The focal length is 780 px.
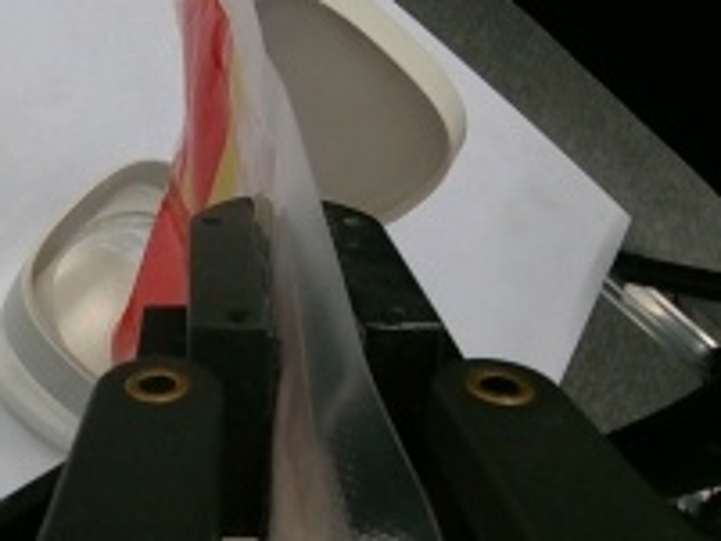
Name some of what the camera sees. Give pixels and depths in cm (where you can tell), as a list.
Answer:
- packet (213, 116)
- open container (77, 302): 31.0 cm

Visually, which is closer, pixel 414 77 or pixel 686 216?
pixel 414 77

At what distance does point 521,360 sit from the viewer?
0.42 meters

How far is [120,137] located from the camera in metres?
0.34

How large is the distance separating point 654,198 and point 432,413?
60.02 inches

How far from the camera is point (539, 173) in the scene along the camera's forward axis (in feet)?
1.55

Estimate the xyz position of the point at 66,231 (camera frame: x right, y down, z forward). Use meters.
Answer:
(-0.088, -0.012, 0.222)

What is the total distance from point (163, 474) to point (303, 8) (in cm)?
15.6

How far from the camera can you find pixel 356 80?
0.668 feet

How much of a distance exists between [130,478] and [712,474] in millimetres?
548

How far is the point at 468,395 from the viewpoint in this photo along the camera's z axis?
0.251ft

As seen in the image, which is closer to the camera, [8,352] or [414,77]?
[414,77]

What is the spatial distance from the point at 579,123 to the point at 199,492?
4.859 feet

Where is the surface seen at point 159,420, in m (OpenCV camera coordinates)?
(-0.018, 0.014, 0.069)

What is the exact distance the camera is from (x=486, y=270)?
16.94 inches

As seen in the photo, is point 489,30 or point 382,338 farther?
point 489,30

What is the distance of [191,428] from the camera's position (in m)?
0.07

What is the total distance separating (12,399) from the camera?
0.28m
